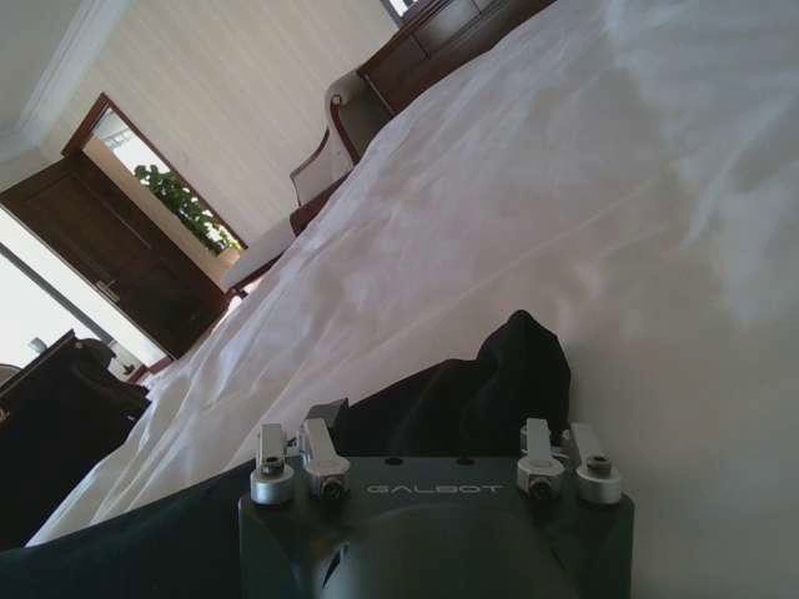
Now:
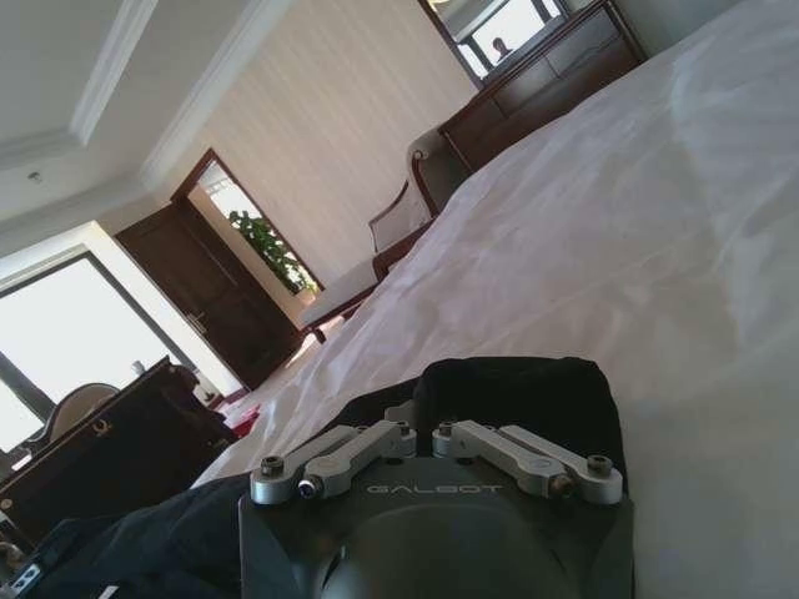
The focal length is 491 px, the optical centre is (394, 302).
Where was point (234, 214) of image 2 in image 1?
[140, 168]
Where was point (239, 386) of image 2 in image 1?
[162, 354]
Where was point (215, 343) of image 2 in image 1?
[130, 312]
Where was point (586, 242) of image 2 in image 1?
[516, 197]
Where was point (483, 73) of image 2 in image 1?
[403, 8]
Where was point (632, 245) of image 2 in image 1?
[574, 200]
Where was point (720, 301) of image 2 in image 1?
[714, 288]
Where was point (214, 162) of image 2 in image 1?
[109, 110]
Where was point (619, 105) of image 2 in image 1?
[547, 34]
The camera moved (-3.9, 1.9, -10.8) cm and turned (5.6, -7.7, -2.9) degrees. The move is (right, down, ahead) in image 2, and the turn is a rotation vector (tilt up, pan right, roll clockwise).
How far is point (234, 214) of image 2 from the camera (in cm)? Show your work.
In image 1: (140, 168)
Lens distortion: small
Corrected for the turn = (140, 168) rotated by (-5.6, 7.7, 2.9) degrees = (228, 214)
Parallax in x = 228 - 234 = -6 px, too small to triangulate
Depth ~ 548.1 cm
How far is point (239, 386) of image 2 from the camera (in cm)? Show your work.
In image 1: (162, 354)
Lens distortion: small
Corrected for the turn = (162, 354) rotated by (-5.6, 7.7, 2.9) degrees = (232, 389)
Parallax in x = 232 - 239 = -7 px, too small to triangulate
Depth ~ 509.3 cm
